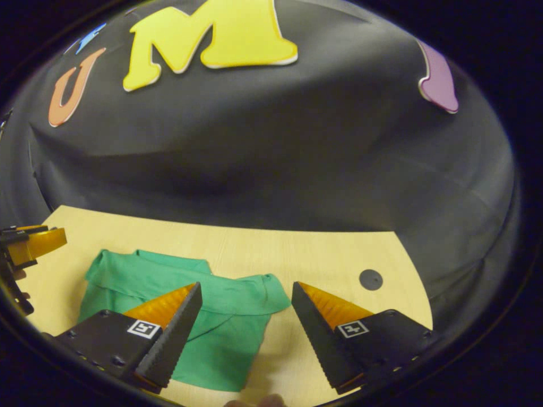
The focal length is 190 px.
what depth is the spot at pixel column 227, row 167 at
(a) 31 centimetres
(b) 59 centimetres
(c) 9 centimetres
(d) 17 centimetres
(a)

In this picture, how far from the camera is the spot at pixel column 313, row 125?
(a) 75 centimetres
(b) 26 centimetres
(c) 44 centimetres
(b)

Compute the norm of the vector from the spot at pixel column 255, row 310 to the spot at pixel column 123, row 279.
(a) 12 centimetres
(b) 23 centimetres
(b)

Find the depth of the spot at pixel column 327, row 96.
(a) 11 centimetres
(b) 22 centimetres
(b)

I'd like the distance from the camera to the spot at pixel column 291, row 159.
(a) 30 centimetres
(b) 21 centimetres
(a)

